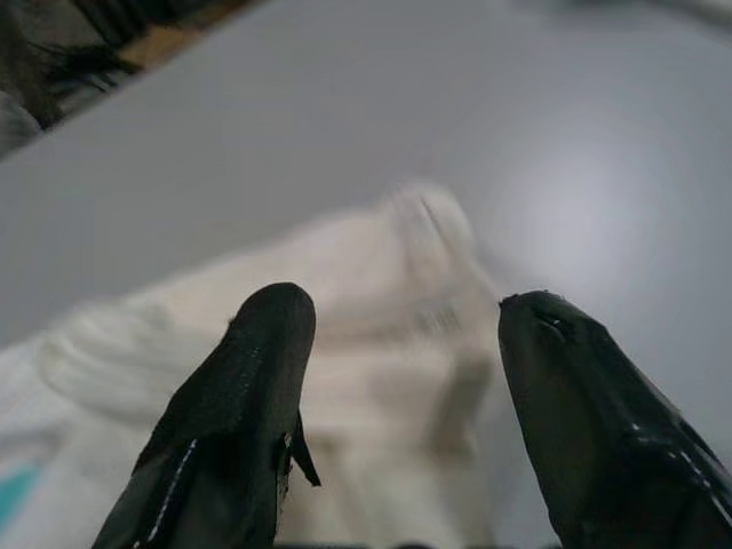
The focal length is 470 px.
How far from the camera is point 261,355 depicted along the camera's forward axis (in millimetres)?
71

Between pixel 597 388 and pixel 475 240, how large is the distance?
0.511 feet

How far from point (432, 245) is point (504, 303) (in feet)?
0.412

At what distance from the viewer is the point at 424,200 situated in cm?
24.6

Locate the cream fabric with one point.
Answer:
(379,310)

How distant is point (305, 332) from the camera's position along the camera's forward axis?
0.315 ft

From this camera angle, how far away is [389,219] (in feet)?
0.810

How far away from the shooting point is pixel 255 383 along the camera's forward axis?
0.214ft

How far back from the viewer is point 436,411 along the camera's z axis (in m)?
0.163

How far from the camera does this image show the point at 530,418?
85mm

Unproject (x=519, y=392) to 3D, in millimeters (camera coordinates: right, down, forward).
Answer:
(30, 22, 90)

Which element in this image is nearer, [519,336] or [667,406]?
[667,406]

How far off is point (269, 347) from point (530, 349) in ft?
0.153

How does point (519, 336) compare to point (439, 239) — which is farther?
point (439, 239)

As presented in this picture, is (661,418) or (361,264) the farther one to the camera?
(361,264)

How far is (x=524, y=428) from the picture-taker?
90 millimetres

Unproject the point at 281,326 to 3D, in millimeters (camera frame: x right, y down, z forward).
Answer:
(-15, 8, 80)
